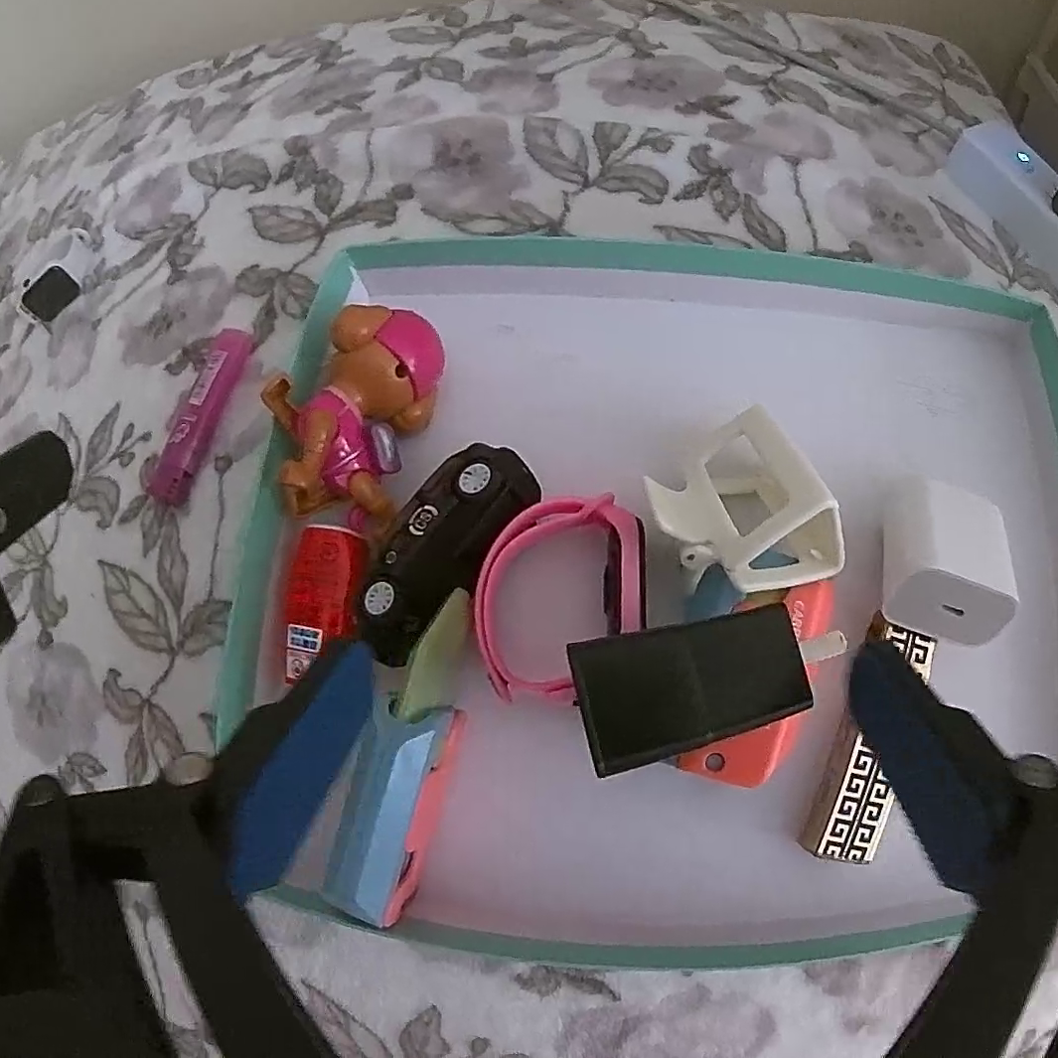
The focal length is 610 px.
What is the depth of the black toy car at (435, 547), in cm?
18.1
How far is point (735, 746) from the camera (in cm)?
15.4
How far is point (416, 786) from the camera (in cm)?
13.8
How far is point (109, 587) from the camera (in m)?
0.20
